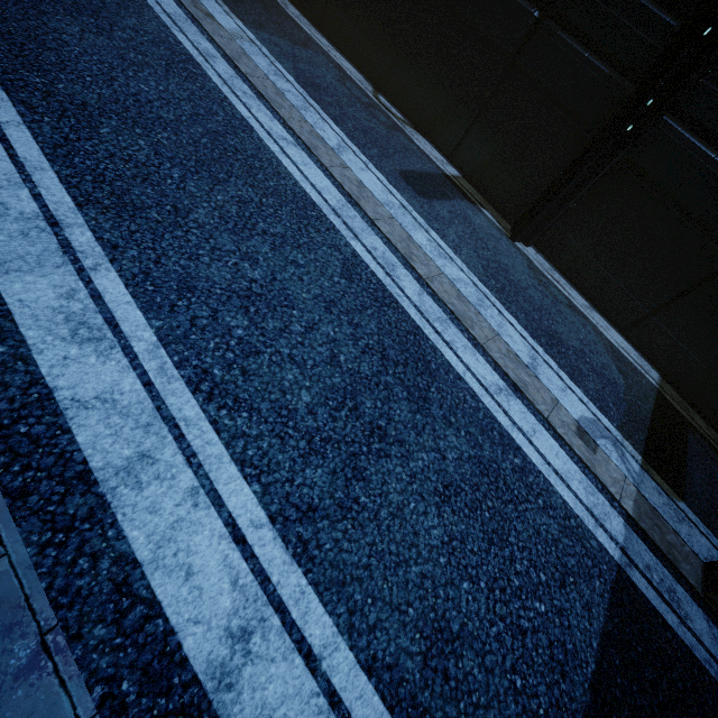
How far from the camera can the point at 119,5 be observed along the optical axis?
5570 mm

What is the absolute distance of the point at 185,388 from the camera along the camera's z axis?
264 centimetres

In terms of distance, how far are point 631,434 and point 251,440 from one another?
19.1 feet

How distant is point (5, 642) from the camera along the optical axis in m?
1.60

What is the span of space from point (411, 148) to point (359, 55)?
13.6 feet

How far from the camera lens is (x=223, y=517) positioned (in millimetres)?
2281

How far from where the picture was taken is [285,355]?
325 cm

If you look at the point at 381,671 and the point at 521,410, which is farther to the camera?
the point at 521,410

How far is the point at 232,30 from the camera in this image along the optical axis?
288 inches

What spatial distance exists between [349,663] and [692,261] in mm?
8941

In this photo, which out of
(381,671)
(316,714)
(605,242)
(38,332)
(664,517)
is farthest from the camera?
(605,242)

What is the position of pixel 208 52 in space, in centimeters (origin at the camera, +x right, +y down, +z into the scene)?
(-258, -525, 614)

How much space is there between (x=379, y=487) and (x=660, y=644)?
10.5 ft

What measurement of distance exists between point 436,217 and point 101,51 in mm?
5431

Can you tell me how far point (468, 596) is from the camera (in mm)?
2768

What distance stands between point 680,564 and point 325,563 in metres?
4.54

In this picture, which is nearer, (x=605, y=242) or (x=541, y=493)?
(x=541, y=493)

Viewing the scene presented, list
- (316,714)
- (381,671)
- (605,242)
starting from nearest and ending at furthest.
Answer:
(316,714) < (381,671) < (605,242)

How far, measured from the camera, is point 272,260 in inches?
153

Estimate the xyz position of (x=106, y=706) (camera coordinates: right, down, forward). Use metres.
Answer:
(-1.15, 1.58, 1.63)

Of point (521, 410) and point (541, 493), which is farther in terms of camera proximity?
point (521, 410)

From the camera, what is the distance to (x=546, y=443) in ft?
14.4

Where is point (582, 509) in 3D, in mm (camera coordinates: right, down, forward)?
(2494, 1681, 4000)
